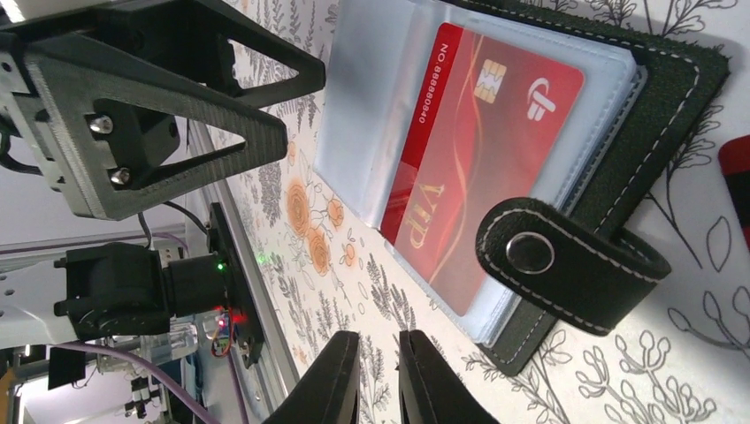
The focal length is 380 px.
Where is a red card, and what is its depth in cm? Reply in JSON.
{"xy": [498, 94], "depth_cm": 10.8}
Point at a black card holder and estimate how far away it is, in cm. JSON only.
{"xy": [579, 267], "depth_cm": 7.9}
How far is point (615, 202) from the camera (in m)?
0.092
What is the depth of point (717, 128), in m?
0.078
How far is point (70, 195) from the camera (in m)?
0.149
